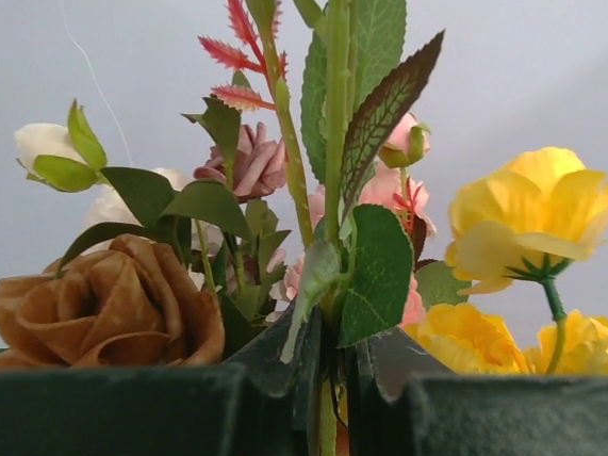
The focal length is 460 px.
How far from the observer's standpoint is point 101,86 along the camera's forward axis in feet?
1.29

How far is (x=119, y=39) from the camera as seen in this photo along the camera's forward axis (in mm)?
382

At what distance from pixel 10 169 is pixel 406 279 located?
42.3 cm

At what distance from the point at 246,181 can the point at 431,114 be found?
26.6 centimetres

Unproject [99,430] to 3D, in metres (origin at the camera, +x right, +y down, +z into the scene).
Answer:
(-0.014, 0.014, 0.032)

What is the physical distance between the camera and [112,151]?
411 millimetres

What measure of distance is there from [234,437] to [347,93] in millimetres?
72

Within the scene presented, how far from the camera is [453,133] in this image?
0.44 meters

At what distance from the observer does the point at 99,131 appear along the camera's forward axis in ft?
1.33

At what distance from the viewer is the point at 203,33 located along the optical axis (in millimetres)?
385

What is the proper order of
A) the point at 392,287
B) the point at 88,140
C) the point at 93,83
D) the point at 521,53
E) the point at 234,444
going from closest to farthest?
the point at 234,444 < the point at 392,287 < the point at 88,140 < the point at 93,83 < the point at 521,53

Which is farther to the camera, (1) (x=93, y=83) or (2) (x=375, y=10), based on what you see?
(1) (x=93, y=83)

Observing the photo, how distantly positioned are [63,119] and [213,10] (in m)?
0.15

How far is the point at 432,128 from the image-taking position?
1.442 ft

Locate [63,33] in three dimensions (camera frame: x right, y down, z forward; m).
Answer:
(-0.187, -0.152, 0.377)

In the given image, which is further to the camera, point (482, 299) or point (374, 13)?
point (482, 299)

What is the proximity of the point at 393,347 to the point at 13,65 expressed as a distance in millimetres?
412

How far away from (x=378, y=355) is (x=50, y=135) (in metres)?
0.18

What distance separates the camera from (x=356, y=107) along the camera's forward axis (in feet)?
0.31

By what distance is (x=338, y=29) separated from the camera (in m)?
0.09

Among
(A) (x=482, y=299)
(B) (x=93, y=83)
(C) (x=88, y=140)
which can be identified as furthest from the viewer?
(A) (x=482, y=299)

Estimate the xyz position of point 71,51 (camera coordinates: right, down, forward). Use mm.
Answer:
(-183, -140, 382)

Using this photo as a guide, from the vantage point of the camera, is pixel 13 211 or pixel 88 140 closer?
pixel 88 140
